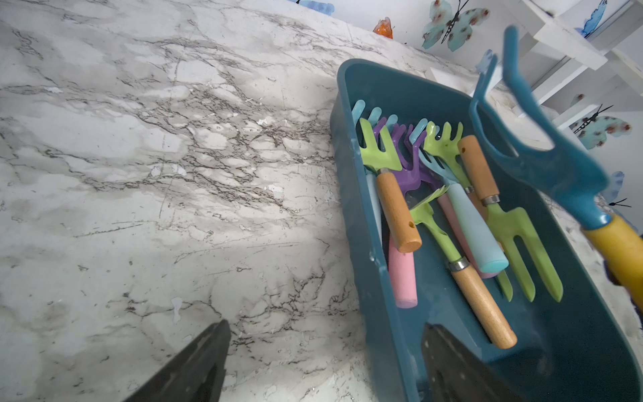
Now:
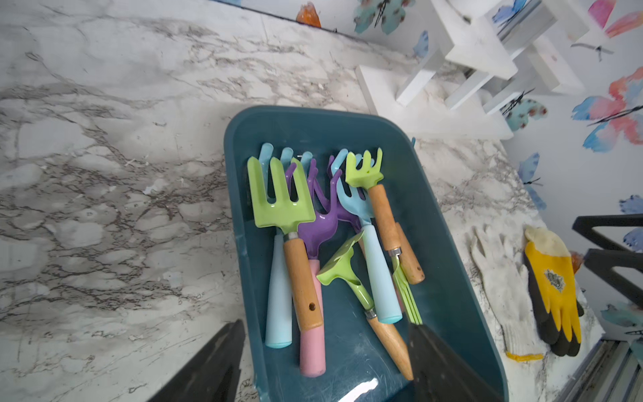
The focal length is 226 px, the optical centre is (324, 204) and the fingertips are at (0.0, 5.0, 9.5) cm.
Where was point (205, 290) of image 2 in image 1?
[301, 208]
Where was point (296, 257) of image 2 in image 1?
[392, 185]
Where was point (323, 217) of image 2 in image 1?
[407, 171]
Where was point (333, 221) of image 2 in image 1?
[416, 177]
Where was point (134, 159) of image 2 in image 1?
[252, 99]
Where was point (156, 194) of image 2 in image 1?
[266, 126]
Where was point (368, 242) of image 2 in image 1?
[455, 195]
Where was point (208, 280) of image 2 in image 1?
[304, 200]
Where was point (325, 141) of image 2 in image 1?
[406, 112]
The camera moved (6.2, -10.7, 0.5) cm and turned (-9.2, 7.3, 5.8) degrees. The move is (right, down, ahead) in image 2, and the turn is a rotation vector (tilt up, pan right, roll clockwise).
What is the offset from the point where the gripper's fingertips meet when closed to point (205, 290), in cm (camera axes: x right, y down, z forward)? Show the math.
In image 1: (301, 208)
Lens distortion: small
Without the rotation = (301, 208) rotated by (9.2, -7.3, -5.8) degrees = (270, 175)
Shift in y = 175 − 290 = -115 px
Pixels from centre = 175 − 204 = -29 px
Depth = (focal length × move down − pixels from centre × move ahead) / shift = (226 × (-10.7) − (-29) × 0.5) / (-115) = (-2418.2 − (-14.5)) / (-115) = -2403.7 / (-115) = 20.9 cm
Right of the camera ≈ -11.0 cm
Down from the camera ≈ 7.5 cm
From the fingertips = (right, down, depth) − fingertips = (-11.0, 7.5, 20.9) − (0.0, 5.0, 9.5) = (-11.0, 2.5, 11.4) cm
Between the fingers? no
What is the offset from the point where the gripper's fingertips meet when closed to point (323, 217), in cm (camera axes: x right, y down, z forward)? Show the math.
In image 1: (407, 171)
Lens distortion: small
Without the rotation = (407, 171) rotated by (9.2, -7.3, -5.8) degrees = (373, 128)
Shift in y = 128 − 217 = -89 px
Pixels from centre = 128 − 204 = -76 px
Depth = (focal length × move down − pixels from centre × move ahead) / shift = (226 × (-10.7) − (-76) × 0.5) / (-89) = (-2418.2 − (-38)) / (-89) = -2380.2 / (-89) = 26.7 cm
Right of the camera = (x − centre x) × depth / focal length = (323 − 324) × 26.7 / 226 = -0.1 cm
Down from the camera = (y − centre y) × depth / focal length = (217 − 204) × 26.7 / 226 = 1.5 cm
From the fingertips = (right, down, depth) − fingertips = (-0.1, 1.5, 26.7) − (0.0, 5.0, 9.5) = (-0.1, -3.5, 17.2) cm
Between the fingers? no
